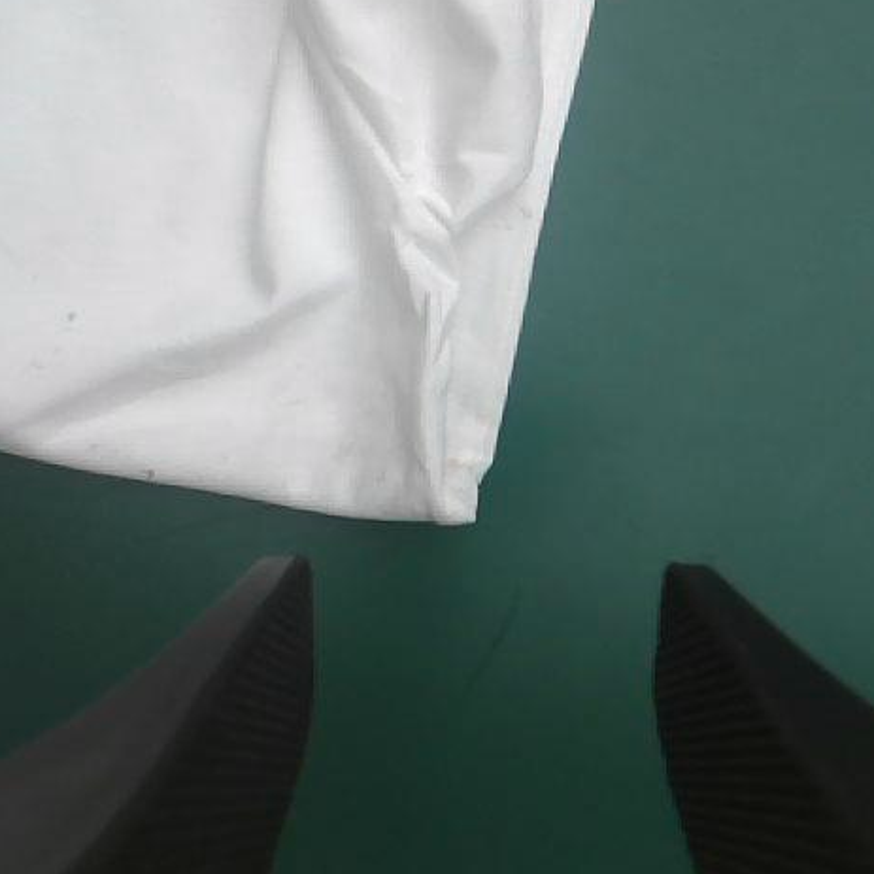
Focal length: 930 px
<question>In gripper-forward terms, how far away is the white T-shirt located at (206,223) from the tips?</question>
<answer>approximately 15.1 centimetres</answer>
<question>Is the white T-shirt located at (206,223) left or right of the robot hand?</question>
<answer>left</answer>
